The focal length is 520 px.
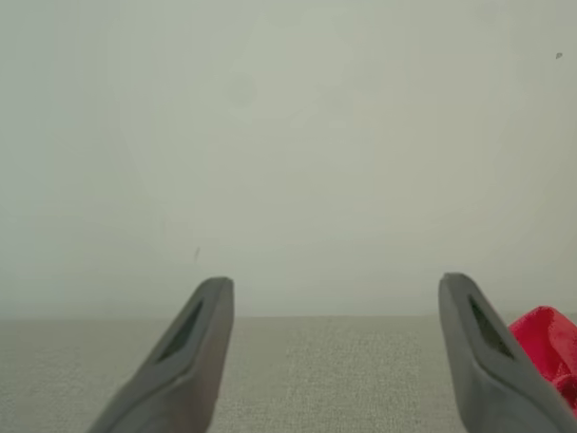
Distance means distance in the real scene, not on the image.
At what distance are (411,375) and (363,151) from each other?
26.3 cm

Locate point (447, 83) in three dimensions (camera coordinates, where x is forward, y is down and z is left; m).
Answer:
(0.505, -0.130, -0.157)

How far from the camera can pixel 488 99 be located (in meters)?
0.503

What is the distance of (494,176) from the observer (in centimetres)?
52.3

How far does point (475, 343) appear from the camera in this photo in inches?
3.35

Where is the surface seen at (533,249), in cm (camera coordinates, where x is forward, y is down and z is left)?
(53.8, 3.5, -27.0)

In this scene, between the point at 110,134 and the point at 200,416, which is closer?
the point at 200,416

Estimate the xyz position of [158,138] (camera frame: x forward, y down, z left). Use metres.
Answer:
(0.570, -0.079, 0.133)

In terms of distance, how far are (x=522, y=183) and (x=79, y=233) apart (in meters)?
0.495

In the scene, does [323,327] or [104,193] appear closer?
[323,327]

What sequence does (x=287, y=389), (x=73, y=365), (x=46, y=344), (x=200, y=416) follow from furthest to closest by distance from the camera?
(x=46, y=344) > (x=73, y=365) > (x=287, y=389) > (x=200, y=416)

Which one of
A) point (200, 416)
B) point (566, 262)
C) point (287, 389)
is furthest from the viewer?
point (566, 262)

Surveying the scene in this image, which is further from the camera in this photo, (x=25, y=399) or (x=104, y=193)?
(x=104, y=193)

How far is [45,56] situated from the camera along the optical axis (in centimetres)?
56.3

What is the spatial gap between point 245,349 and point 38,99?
360 millimetres

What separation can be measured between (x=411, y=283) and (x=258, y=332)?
0.222m

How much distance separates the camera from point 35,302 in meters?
0.659

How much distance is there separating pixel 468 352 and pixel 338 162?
468mm

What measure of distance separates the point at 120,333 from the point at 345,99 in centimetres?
30.4

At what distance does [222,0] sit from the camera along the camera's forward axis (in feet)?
1.702

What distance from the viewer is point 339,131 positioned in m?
0.536

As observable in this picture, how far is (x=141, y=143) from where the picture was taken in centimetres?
57.4

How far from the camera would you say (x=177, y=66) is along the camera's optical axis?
544 mm
